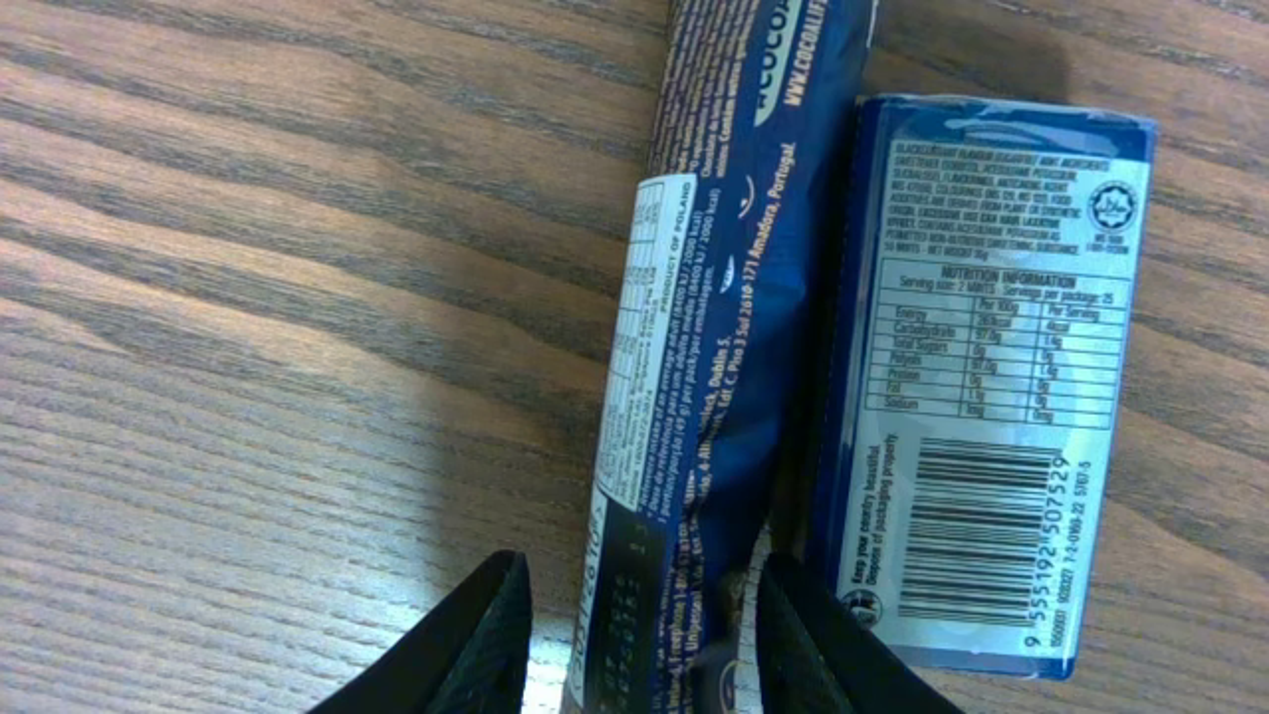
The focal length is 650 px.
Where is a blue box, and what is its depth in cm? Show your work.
Pixel: (984, 357)
Opposite edges: (939, 666), (1012, 104)
Apparent span = sqrt((1012 - 939)**2 + (666 - 104)**2) = 567 px
Actual span ~ 7.7 cm
Depth = focal length * actual span / apparent span = 650 * 7.7 / 567 = 8.8 cm
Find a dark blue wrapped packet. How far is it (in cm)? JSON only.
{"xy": [706, 357], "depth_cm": 8.2}
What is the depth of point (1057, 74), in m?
0.105
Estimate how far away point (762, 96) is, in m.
0.078
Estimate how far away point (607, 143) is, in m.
0.106
